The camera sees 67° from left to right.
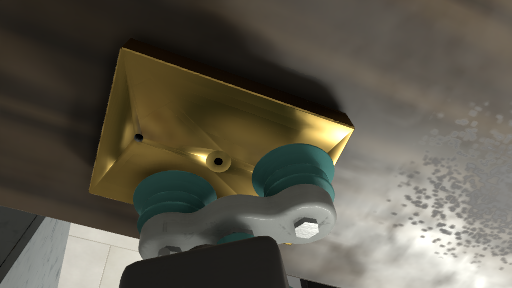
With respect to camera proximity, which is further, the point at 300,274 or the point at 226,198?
the point at 300,274

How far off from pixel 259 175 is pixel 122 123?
6.0 cm

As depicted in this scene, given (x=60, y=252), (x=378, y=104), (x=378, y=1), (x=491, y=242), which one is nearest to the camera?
(x=378, y=1)

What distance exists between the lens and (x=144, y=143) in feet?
0.534

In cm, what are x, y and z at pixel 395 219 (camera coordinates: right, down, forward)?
(7.6, 4.1, 21.0)

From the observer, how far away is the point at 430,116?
18.2 cm

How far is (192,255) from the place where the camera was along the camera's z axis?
0.244 ft

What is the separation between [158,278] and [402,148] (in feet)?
0.490

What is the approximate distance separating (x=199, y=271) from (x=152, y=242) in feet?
0.213

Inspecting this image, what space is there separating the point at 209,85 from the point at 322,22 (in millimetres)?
53

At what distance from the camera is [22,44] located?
157mm

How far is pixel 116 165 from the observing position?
0.548ft

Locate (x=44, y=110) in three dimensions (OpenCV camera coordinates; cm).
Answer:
(-9.3, -1.5, 17.0)

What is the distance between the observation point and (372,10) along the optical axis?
158mm

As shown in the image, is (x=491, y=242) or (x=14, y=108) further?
(x=491, y=242)

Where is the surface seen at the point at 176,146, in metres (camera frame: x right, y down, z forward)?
(-0.034, 0.001, 0.164)

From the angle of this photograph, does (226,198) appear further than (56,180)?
No

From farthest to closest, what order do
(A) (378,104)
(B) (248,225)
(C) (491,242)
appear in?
1. (C) (491,242)
2. (A) (378,104)
3. (B) (248,225)

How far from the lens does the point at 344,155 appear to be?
0.620 feet

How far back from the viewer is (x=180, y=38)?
159 millimetres

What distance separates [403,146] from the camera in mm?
188

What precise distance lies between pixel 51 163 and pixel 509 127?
0.220 metres

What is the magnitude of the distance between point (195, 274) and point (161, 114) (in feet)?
0.319
